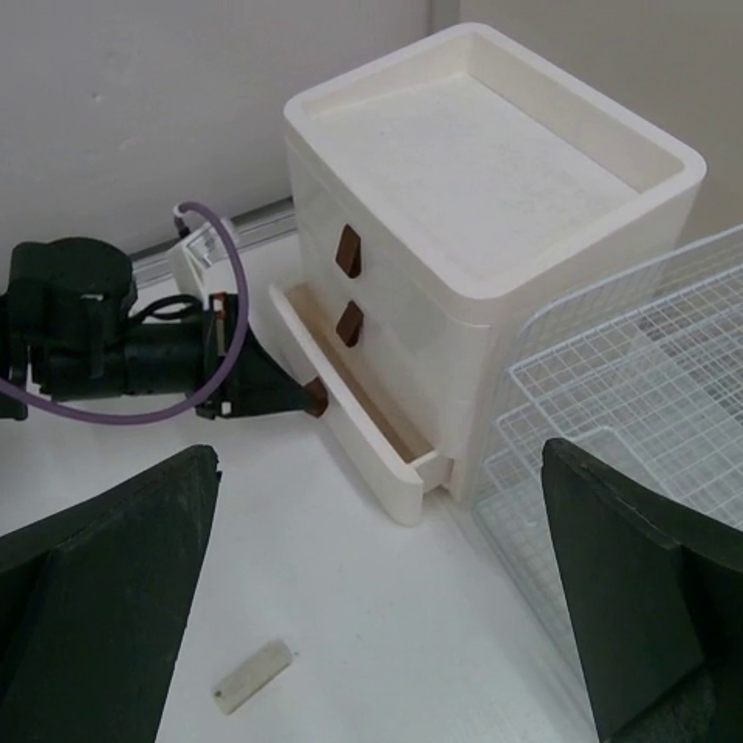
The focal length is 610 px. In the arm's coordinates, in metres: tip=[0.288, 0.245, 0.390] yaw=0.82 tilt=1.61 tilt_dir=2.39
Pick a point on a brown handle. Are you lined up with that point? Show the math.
Brown handle: pixel (347, 256)
Where the gripper would land if it went straight down: below the image
Offset right in the image ≈ -0.026 m
Offset up in the image ≈ 0.278 m
Image right, in the arm's axes = (cos(yaw), sin(yaw)) = (cos(0.82), sin(0.82)) = (0.682, 0.731)
Image up, in the arm's axes = (-sin(yaw), cos(yaw)) = (-0.731, 0.682)
Move = offset right × image right + offset up × image up = -0.026 × (0.682, 0.731) + 0.278 × (-0.731, 0.682) = (-0.221, 0.171) m
Target = tip + move = (0.288, 0.245) + (-0.221, 0.171) = (0.067, 0.416) m
Length of the move = √((-0.221)² + 0.171²) = 0.279 m
Lined up (within 0.02 m)? 0.279 ≥ 0.02, so no
